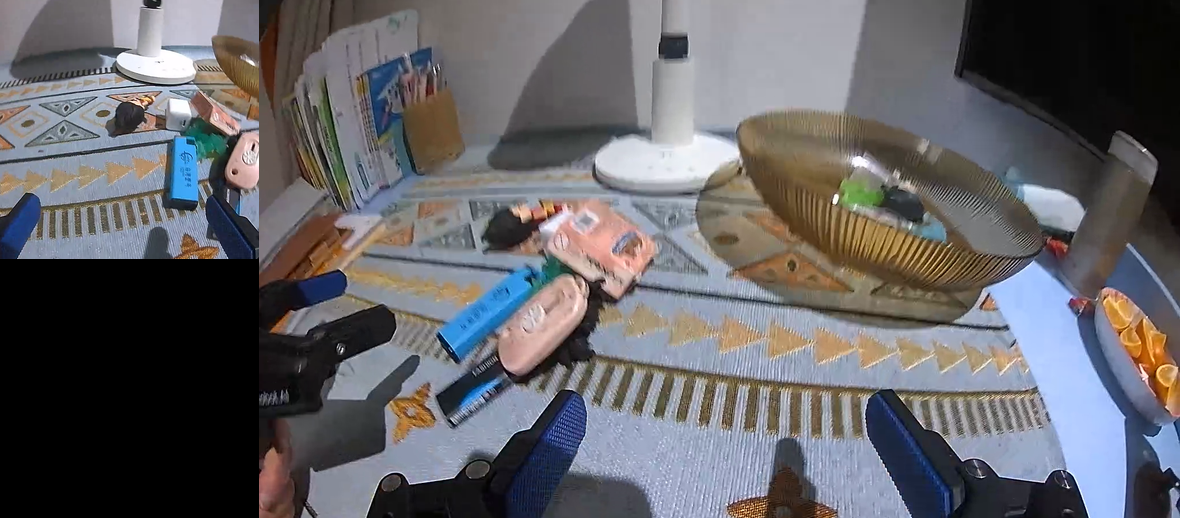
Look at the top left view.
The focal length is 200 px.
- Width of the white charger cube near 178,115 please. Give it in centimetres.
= 3.0
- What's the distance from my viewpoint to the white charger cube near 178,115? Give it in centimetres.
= 21.4
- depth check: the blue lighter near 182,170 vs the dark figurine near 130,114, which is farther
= dark figurine
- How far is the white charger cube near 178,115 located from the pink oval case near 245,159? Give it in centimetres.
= 8.9
